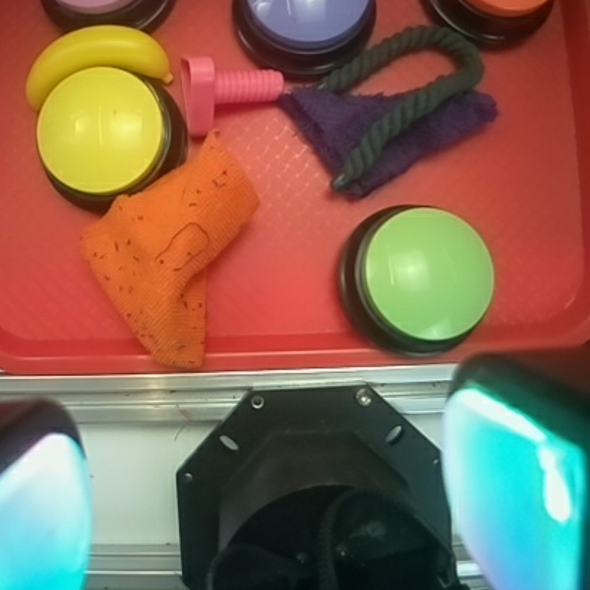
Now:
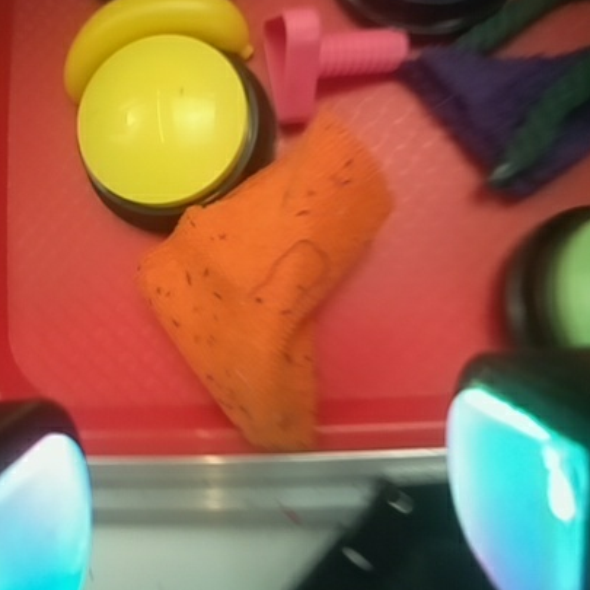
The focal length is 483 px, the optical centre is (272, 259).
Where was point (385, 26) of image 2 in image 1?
[268, 67]
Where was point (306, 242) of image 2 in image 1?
[194, 224]
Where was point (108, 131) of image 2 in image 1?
[59, 136]
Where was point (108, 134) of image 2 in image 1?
[59, 138]
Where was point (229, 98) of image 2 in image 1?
[151, 115]
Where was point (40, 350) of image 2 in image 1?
[3, 297]
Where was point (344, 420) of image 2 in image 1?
[225, 348]
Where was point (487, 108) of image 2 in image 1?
[336, 133]
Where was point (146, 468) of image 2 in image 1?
[83, 382]
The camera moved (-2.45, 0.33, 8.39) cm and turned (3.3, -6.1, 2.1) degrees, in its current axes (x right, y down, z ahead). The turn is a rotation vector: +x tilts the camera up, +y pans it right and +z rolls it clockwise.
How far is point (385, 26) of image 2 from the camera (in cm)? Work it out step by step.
Match in image 1: (268, 67)
Lens distortion: small
Without the rotation = (268, 67) rotated by (-3.3, 6.1, -2.1) degrees = (313, 97)
Parallax in x = 313 - 385 = -72 px
Pixels from centre = 313 - 272 = 41 px
Depth = (focal length · move right - pixels from centre · move ahead) / parallax = (483 · (-2.45) - 41 · 8.39) / (-72) = (-1183.35 - 343.99) / (-72) = -1527.34 / (-72) = 21.2 cm
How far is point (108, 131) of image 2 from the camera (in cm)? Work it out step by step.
Match in image 1: (59, 136)
Lens distortion: small
Without the rotation = (59, 136) rotated by (-3.3, 6.1, -2.1) degrees = (116, 176)
Parallax in y = 176 - 131 = 45 px
Pixels from centre = 176 - 259 = -83 px
Depth = (focal length · move down - pixels from centre · move ahead) / parallax = (483 · 0.33 - (-83) · 8.39) / 45 = (159.39 - (-696.37)) / 45 = 855.76 / 45 = 19.0 cm
